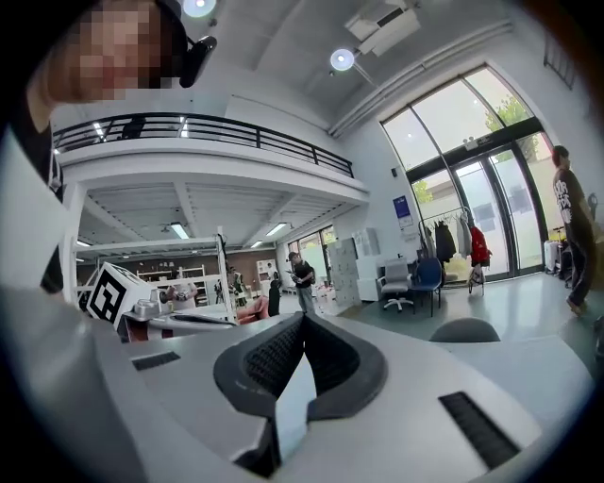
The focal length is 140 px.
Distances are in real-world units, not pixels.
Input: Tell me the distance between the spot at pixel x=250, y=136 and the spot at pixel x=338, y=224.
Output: My estimate is 3.23 m.
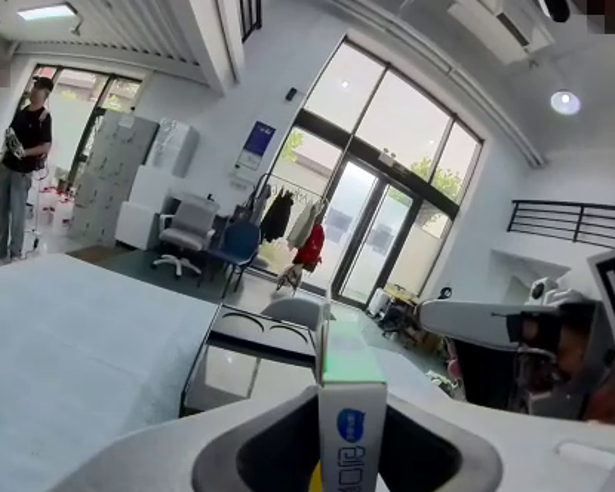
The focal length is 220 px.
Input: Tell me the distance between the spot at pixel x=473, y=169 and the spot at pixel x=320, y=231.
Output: My estimate is 3.58 m.
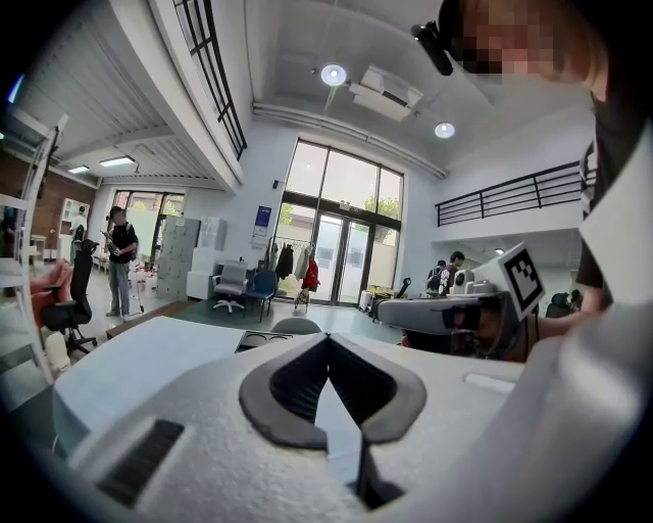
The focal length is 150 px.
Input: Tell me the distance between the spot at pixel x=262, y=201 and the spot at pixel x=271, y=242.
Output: My estimate is 0.98 m.
